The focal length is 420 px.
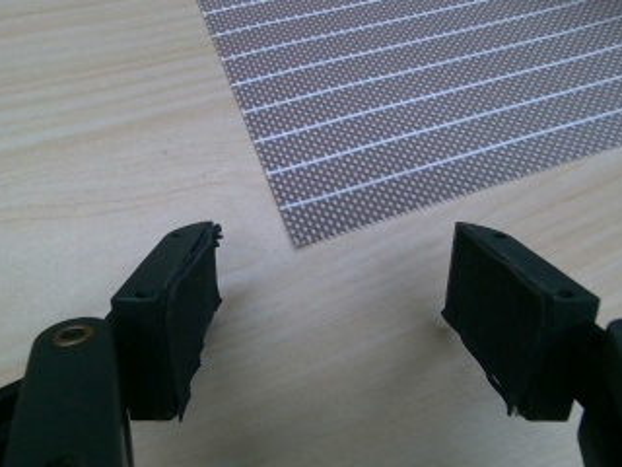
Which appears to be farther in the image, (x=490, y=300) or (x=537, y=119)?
(x=537, y=119)

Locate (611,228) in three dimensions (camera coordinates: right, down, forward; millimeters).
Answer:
(87, -1, 124)

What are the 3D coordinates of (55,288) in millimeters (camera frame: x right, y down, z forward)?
(-68, 15, 109)

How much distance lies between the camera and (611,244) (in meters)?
0.121

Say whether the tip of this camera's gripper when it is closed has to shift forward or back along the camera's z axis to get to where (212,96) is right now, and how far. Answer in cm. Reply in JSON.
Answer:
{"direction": "forward", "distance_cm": 2.7}

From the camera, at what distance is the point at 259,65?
14.8 cm

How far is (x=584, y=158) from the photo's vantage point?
0.135 metres

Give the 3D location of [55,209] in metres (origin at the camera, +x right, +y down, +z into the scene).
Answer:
(-0.074, -0.007, 0.119)

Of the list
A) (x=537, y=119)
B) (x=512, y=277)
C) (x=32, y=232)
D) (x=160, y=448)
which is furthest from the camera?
(x=537, y=119)

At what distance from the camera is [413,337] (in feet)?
0.353

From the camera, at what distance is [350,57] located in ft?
0.494

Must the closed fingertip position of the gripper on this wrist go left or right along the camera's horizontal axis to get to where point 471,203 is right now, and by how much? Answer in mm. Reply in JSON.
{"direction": "right", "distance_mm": 41}

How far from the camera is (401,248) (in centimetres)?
11.9

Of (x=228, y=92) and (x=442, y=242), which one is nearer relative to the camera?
(x=442, y=242)

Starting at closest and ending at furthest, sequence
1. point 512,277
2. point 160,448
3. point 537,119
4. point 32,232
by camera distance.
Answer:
point 512,277, point 160,448, point 32,232, point 537,119

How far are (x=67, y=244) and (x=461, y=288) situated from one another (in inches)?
4.05

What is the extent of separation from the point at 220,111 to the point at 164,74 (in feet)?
0.087

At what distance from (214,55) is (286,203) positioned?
0.067 m

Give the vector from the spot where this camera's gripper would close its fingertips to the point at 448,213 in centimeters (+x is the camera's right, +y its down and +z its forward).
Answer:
(3.3, -1.4, 1.0)

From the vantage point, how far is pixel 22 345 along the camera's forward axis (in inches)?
4.05

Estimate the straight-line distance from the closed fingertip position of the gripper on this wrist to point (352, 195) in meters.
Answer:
0.023

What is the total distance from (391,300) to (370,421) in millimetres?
30

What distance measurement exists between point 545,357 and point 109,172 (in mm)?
120

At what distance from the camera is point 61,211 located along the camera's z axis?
0.119 m

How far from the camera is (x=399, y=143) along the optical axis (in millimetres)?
134

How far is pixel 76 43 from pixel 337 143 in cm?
10.3

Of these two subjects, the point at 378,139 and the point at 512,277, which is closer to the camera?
the point at 512,277
